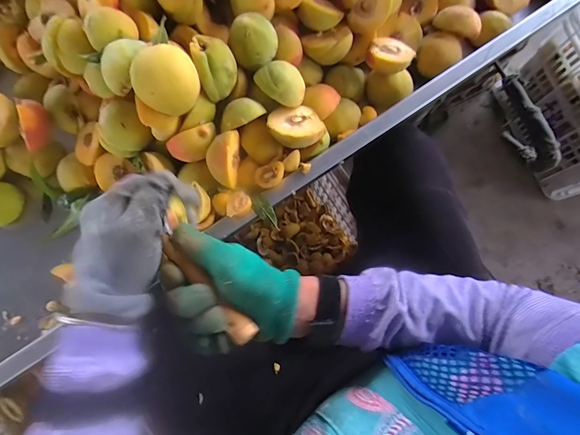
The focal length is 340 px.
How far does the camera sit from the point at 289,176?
0.403 meters

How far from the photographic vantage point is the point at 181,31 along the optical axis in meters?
0.403

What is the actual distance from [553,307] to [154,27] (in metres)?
0.480

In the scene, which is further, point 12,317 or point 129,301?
point 12,317

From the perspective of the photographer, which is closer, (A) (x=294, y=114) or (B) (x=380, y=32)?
(A) (x=294, y=114)

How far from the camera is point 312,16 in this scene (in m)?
0.419

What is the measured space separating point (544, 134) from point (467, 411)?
0.597 meters

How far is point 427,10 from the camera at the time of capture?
0.468 metres

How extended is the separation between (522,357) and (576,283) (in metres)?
0.810

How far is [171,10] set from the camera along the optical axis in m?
0.380

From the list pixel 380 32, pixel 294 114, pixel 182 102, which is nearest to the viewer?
pixel 182 102

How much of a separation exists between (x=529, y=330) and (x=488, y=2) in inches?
18.44

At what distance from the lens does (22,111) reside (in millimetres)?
386

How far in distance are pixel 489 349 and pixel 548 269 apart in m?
0.753

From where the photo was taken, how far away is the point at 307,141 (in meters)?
0.382

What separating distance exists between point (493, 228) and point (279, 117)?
74.7 cm

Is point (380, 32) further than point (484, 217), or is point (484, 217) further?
point (484, 217)

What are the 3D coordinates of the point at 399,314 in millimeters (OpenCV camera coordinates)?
(93, 83, 286)

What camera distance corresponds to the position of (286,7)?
401mm

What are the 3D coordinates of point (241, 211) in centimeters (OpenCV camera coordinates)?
(-5.4, -0.7, 37.6)

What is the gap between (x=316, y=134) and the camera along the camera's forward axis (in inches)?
15.16

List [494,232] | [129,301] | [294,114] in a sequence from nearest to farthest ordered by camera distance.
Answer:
[129,301], [294,114], [494,232]

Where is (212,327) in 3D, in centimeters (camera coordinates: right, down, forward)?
(-6.1, 8.6, 26.4)
